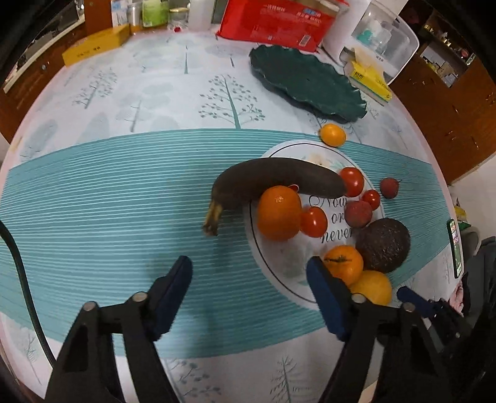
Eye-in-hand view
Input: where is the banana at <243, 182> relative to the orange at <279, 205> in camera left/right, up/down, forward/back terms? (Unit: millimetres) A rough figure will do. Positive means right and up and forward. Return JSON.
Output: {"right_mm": -27, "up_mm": 18, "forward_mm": 11}
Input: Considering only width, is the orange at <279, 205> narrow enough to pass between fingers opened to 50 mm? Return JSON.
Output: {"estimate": true}
